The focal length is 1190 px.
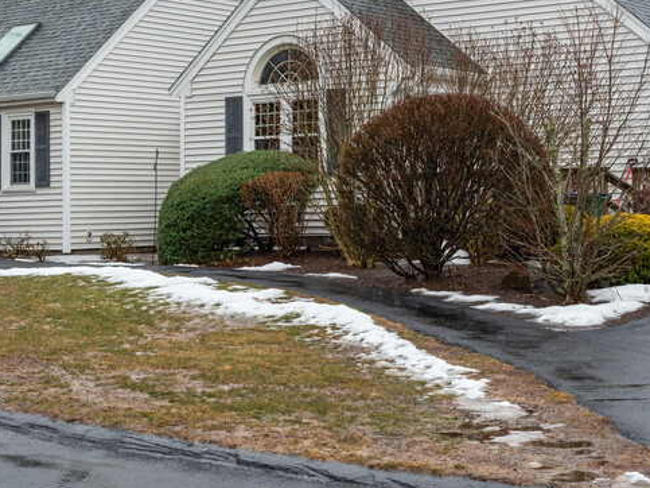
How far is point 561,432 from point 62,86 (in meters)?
17.4

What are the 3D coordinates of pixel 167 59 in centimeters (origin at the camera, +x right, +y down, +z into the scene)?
(-350, -408, 2608)

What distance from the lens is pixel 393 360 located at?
10.8 meters

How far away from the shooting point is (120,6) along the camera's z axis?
25566mm

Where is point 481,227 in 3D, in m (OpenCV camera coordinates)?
(2.07, -0.23, 15.84)

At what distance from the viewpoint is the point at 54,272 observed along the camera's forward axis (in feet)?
59.4

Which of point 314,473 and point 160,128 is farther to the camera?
point 160,128

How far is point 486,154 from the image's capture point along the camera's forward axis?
50.0ft

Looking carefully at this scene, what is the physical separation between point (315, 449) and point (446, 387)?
7.63ft

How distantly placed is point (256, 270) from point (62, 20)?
10.6m

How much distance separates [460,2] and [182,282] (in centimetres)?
1068

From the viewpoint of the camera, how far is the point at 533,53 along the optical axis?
2053 centimetres

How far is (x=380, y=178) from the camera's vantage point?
15970 millimetres

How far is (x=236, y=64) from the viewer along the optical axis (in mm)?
22759

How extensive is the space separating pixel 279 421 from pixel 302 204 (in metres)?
11.4

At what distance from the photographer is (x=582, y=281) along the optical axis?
14.3m

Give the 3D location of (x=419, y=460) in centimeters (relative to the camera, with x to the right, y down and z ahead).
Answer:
(57, 130, 728)

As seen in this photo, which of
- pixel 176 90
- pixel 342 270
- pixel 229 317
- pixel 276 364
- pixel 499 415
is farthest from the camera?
pixel 176 90

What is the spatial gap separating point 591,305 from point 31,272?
875 cm

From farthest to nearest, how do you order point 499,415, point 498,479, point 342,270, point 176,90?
point 176,90, point 342,270, point 499,415, point 498,479

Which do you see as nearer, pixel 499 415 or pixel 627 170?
pixel 499 415

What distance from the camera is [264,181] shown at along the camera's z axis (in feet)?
64.1
